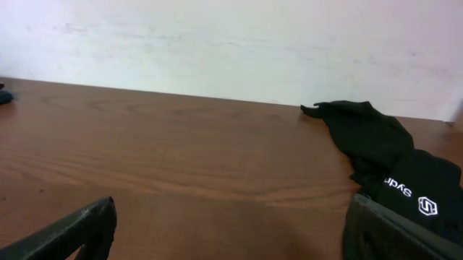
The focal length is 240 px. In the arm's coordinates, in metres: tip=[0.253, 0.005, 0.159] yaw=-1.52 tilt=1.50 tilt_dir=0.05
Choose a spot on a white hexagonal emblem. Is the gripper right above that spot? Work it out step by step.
White hexagonal emblem: pixel (428, 206)
Where the gripper would land: below the image
Error right in the image ~ 0.246 m
Error up in the image ~ 0.137 m
Image right, in the arm's axes = (cos(yaw), sin(yaw)) = (cos(-1.52), sin(-1.52)) = (0.051, -0.999)
Image up, in the arm's axes = (-sin(yaw), cos(yaw)) = (0.999, 0.051)
Move = error right * image right + error up * image up = 0.246 * (0.051, -0.999) + 0.137 * (0.999, 0.051) = (0.149, -0.239) m
Goal = tip + move = (0.253, 0.005) + (0.149, -0.239) = (0.402, -0.234) m
Length of the move = sqrt(0.149**2 + (-0.239)**2) = 0.282 m
Lined up (within 0.02 m)? 0.282 >= 0.02, so no
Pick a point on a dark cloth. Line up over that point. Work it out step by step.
Dark cloth: pixel (407, 179)
Where the gripper would land: below the image
Error right in the image ~ 0.240 m
Error up in the image ~ 0.172 m
Image right, in the arm's axes = (cos(yaw), sin(yaw)) = (cos(-1.52), sin(-1.52)) = (0.051, -0.999)
Image up, in the arm's axes = (-sin(yaw), cos(yaw)) = (0.999, 0.051)
Move = error right * image right + error up * image up = 0.240 * (0.051, -0.999) + 0.172 * (0.999, 0.051) = (0.184, -0.231) m
Goal = tip + move = (0.253, 0.005) + (0.184, -0.231) = (0.437, -0.226) m
Length of the move = sqrt(0.184**2 + (-0.231)**2) = 0.295 m
Lined up to begin with (within 0.02 m)? 0.295 >= 0.02, so no
